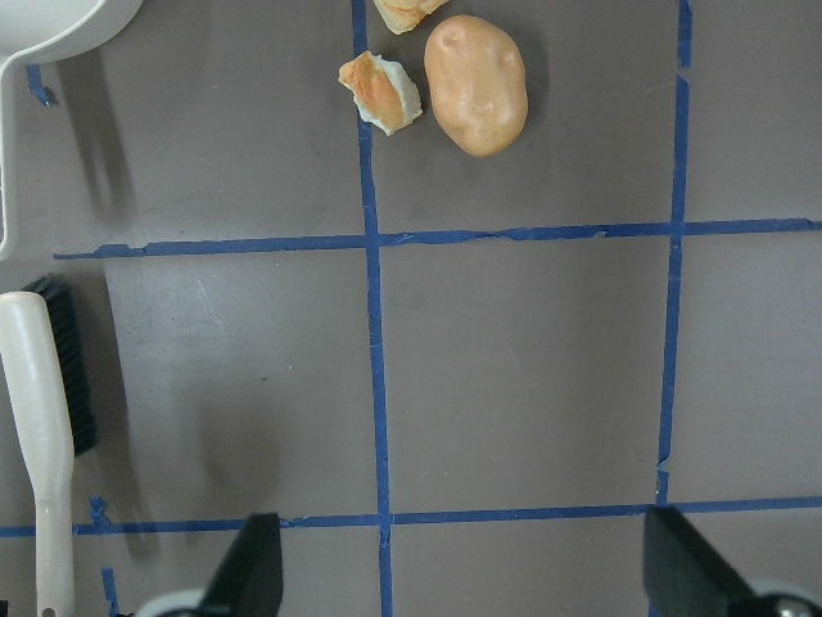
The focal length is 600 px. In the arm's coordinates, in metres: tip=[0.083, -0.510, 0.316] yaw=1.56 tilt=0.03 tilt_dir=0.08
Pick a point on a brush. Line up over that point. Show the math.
Brush: pixel (41, 354)
Where the gripper would land: (428, 326)
Offset right in the image ≈ -0.278 m
Offset up in the image ≈ -0.005 m
Image right, in the arm's axes = (cos(yaw), sin(yaw)) = (cos(1.56), sin(1.56)) = (0.011, 1.000)
Image up, in the arm's axes = (-sin(yaw), cos(yaw)) = (-1.000, 0.011)
Move = offset right × image right + offset up × image up = -0.278 × (0.011, 1.000) + (-0.005) × (-1.000, 0.011) = (0.002, -0.278) m
Target = tip + move = (0.083, -0.510) + (0.002, -0.278) = (0.085, -0.788) m
Length of the move = √(0.002² + (-0.278)²) = 0.278 m
Already lined up (within 0.02 m)? 0.278 ≥ 0.02, so no
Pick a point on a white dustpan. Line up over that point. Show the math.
White dustpan: pixel (84, 28)
Where the gripper would land: (428, 326)
Offset right in the image ≈ -0.223 m
Offset up in the image ≈ 0.212 m
Image right, in the arm's axes = (cos(yaw), sin(yaw)) = (cos(1.56), sin(1.56)) = (0.011, 1.000)
Image up, in the arm's axes = (-sin(yaw), cos(yaw)) = (-1.000, 0.011)
Move = offset right × image right + offset up × image up = -0.223 × (0.011, 1.000) + 0.212 × (-1.000, 0.011) = (-0.214, -0.221) m
Target = tip + move = (0.083, -0.510) + (-0.214, -0.221) = (-0.131, -0.731) m
Length of the move = √((-0.214)² + (-0.221)²) = 0.308 m
Already lined up (within 0.02 m)? 0.308 ≥ 0.02, so no
